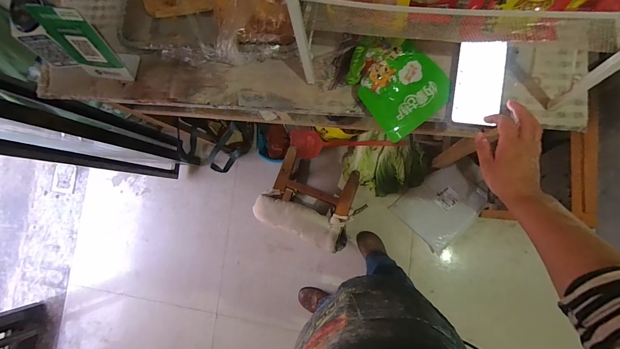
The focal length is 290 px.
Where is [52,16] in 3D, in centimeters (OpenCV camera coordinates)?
(-46.3, -28.4, 52.0)

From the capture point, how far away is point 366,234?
3.990 ft

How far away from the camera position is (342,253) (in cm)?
121.6

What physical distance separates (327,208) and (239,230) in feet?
1.358

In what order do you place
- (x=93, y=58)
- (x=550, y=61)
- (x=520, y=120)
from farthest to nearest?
(x=93, y=58)
(x=550, y=61)
(x=520, y=120)

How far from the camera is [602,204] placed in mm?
462

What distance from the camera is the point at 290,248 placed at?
1.248 m

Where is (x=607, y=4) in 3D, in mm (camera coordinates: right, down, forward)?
(356, -204, 347)

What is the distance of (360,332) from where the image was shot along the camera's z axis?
401mm

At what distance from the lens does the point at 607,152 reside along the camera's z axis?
1.511 feet

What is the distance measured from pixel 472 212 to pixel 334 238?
1.906 ft

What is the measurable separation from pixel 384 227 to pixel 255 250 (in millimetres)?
575

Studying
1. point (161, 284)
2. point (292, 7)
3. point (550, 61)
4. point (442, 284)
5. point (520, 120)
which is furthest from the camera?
point (161, 284)

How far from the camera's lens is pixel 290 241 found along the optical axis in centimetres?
124.9

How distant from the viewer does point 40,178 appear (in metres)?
1.522

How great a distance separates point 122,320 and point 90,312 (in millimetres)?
165

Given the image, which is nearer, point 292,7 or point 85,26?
point 292,7

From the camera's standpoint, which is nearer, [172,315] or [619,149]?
[619,149]

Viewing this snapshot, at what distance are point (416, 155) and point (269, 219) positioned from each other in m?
0.615

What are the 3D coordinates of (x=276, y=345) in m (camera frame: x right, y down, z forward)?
(-0.143, 0.727, 1.231)

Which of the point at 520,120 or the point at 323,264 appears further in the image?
the point at 323,264

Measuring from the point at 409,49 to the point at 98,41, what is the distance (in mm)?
583

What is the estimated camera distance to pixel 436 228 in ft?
3.900
